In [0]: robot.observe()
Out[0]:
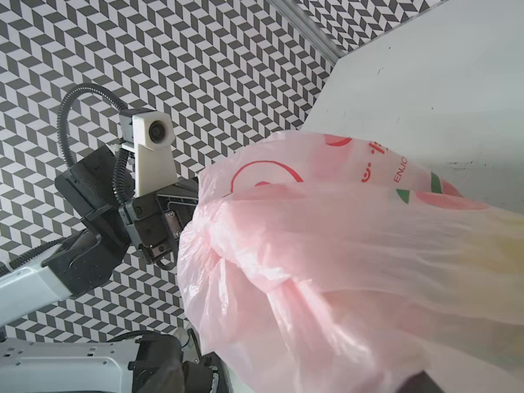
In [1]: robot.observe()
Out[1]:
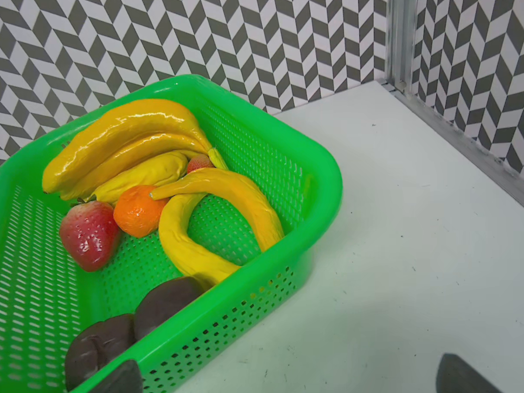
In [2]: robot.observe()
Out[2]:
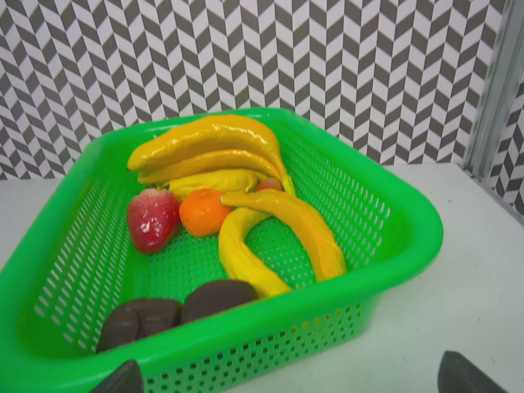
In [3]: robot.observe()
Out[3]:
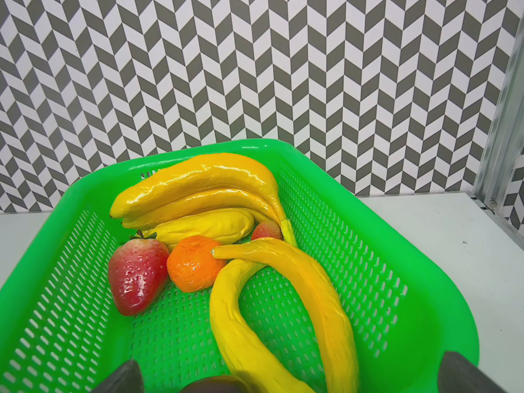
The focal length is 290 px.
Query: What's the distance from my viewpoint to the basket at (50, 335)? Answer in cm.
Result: 20.1
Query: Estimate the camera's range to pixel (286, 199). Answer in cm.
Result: 36.2
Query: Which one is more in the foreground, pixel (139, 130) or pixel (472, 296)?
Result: pixel (472, 296)
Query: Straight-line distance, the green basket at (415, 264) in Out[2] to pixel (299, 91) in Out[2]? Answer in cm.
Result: 37.6
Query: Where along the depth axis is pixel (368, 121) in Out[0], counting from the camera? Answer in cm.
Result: 51.0
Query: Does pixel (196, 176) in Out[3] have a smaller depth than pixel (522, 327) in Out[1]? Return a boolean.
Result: false
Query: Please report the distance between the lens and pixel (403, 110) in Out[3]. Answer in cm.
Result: 42.0
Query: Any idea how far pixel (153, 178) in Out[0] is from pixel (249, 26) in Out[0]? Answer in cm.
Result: 60.4
